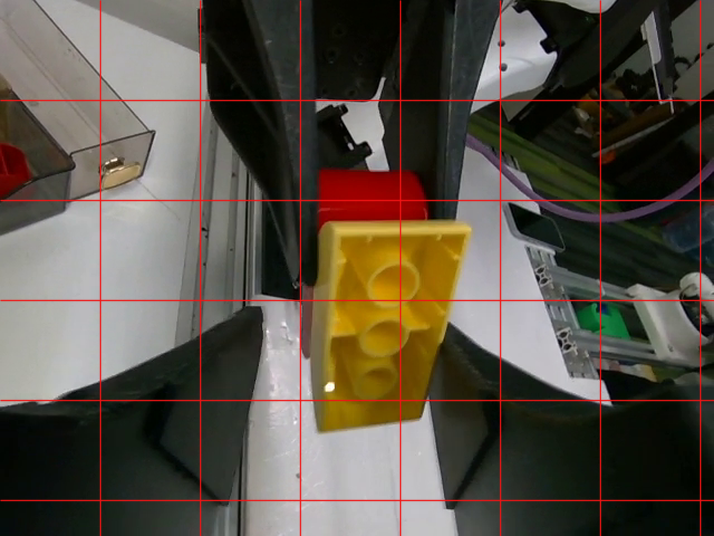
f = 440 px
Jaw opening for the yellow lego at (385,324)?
The real-world width of the yellow lego at (385,324) is close to 3.3 centimeters.

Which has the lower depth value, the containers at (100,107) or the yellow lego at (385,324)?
In this photo, of the containers at (100,107) and the yellow lego at (385,324), the one closer to the camera is the yellow lego.

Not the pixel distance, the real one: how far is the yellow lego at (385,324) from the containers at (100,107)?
A string stretched from the yellow lego at (385,324) to the containers at (100,107) would measure 44.4 centimeters.

